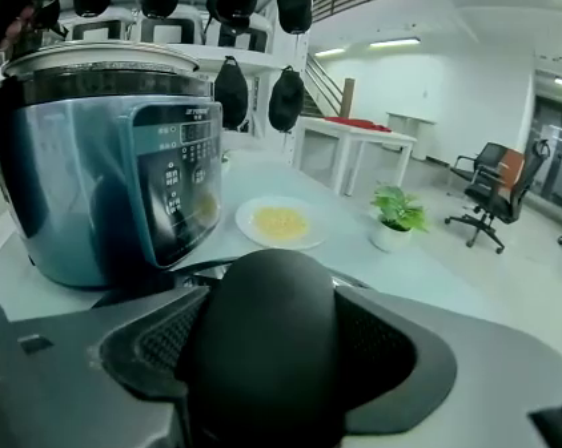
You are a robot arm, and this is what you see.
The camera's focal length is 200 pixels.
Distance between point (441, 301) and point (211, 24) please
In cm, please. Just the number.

118.7

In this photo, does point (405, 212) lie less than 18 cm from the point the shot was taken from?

no

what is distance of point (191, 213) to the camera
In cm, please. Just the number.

17.6

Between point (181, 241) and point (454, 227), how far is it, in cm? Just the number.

251.3

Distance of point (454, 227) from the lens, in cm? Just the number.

178.5

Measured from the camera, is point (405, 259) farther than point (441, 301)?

yes

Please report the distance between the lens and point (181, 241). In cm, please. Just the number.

17.4

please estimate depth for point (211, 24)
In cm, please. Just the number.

60.5

